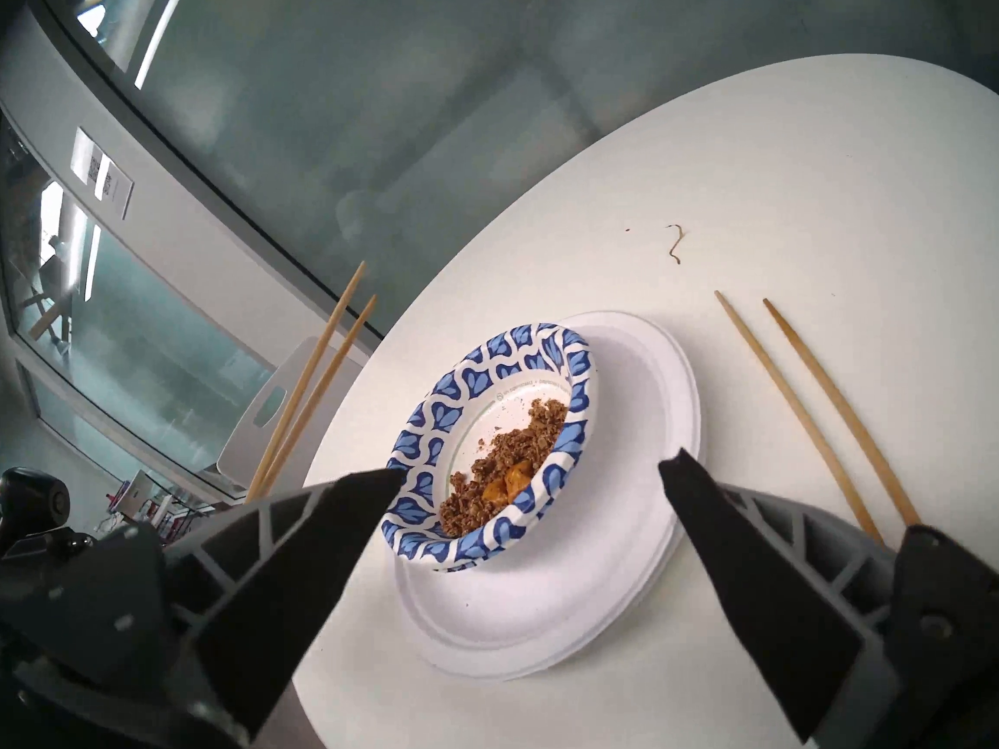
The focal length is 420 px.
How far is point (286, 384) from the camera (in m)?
1.092
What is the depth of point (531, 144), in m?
0.880
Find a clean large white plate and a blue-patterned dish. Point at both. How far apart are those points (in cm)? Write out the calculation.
Clean large white plate: pixel (501, 619), depth ~ 22.3 cm
Blue-patterned dish: pixel (531, 362), depth ~ 32.2 cm
Difference across the image ~ 14.5 cm
Depth difference = 32.2 - 22.3 = 9.9 cm
Total distance = sqrt(difference across the image**2 + depth difference**2) = sqrt(14.5**2 + 9.9**2) = 17.6 cm
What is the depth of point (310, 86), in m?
0.853
